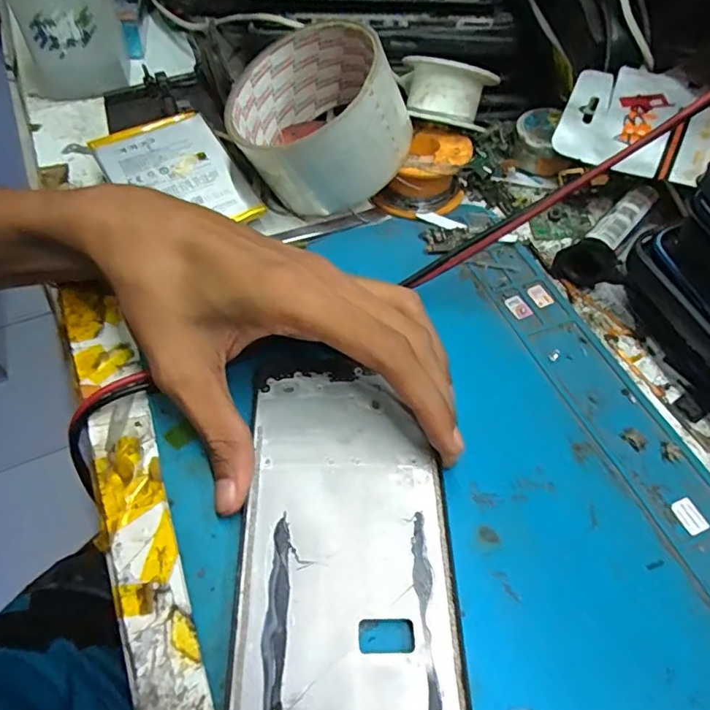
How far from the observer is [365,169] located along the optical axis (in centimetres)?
25.7

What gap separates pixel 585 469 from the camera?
0.698 feet

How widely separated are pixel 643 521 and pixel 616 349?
0.082 m

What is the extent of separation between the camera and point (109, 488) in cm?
20.2

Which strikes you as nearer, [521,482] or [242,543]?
[242,543]

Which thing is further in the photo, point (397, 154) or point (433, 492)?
point (397, 154)

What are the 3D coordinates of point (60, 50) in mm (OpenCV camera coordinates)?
(-183, -189, 330)

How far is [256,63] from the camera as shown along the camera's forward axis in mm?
277

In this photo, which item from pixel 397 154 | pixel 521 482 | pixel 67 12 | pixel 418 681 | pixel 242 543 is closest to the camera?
pixel 418 681

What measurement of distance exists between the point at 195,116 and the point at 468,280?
175 mm

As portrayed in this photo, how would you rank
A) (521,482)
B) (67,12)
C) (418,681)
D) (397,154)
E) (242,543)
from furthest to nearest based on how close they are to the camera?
(67,12)
(397,154)
(521,482)
(242,543)
(418,681)

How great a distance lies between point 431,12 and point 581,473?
0.268m

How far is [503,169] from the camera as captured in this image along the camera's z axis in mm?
314

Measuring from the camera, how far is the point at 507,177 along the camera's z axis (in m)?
0.313

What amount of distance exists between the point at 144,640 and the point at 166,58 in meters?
0.414

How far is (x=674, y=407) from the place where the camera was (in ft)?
0.765

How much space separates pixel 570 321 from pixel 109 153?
0.819ft

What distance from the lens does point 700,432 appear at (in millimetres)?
227

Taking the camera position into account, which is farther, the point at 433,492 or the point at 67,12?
the point at 67,12

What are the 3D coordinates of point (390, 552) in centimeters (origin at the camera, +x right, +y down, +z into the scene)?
(1.2, 6.8, 18.6)

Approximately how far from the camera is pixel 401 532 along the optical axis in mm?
190

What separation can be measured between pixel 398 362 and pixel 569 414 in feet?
0.295

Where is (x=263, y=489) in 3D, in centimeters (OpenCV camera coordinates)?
(-3.4, 4.9, 19.8)
